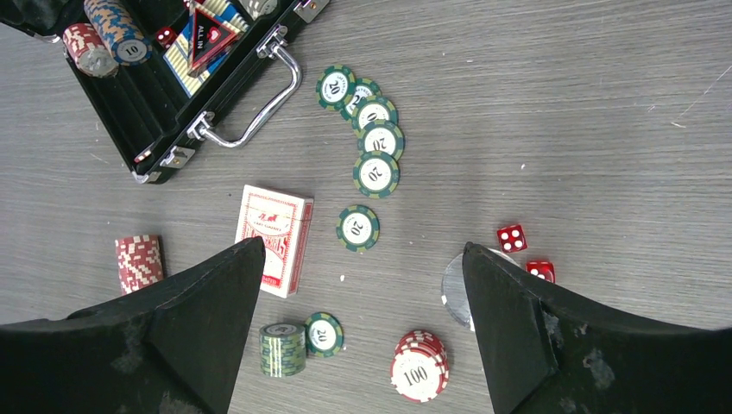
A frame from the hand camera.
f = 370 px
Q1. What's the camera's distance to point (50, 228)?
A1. About 488 mm.

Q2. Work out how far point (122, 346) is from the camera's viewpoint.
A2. About 65 mm.

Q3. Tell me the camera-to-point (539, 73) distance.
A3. About 269 mm.

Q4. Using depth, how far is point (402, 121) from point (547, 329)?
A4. About 248 mm.

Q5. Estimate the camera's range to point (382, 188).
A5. About 311 mm.

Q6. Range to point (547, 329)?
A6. About 80 mm.

